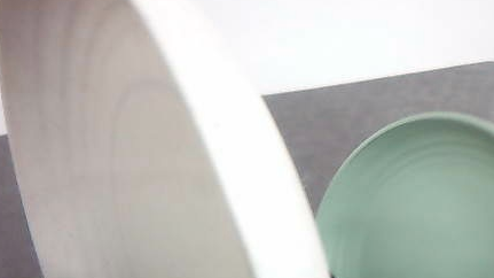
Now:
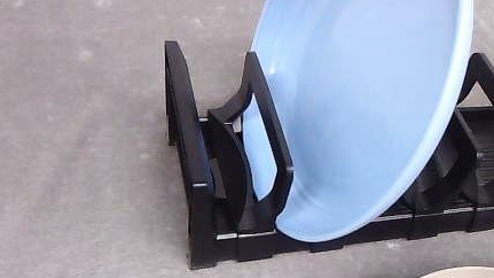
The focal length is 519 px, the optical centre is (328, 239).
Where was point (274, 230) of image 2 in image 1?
out of view
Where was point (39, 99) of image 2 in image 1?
out of view
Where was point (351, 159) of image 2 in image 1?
out of view
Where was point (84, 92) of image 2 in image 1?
out of view
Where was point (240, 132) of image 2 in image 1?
out of view
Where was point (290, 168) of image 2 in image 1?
out of view
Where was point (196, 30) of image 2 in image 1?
out of view
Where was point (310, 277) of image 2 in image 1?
out of view
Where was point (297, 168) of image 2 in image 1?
out of view
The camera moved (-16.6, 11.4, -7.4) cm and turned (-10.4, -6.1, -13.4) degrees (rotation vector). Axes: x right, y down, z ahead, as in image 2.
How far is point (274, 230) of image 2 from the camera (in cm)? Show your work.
Same point in image 1: out of view, so can't triangulate
Depth ≈ 33.0 cm
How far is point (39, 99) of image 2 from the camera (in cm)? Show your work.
Same point in image 1: out of view, so can't triangulate
Depth ≈ 38.1 cm
